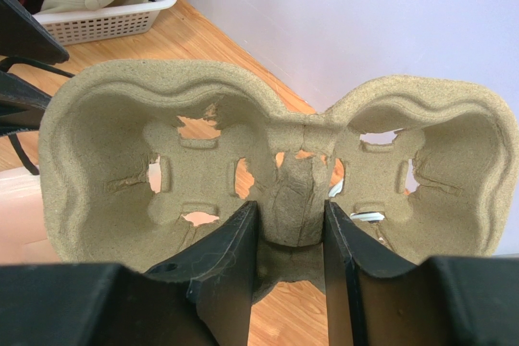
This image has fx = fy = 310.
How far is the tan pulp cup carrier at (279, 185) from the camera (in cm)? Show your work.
Physical size ≈ 20.4 cm
Edge pixels: (39, 167), (511, 203)
Size in pixels = √((511 − 39)² + (203 − 167)²) = 473 px
Depth = focal length × physical size / size in pixels = 310 × 20.4 / 473 = 13.4 cm
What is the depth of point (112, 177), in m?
0.140
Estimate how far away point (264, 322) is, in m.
0.497
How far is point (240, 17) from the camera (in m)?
0.585
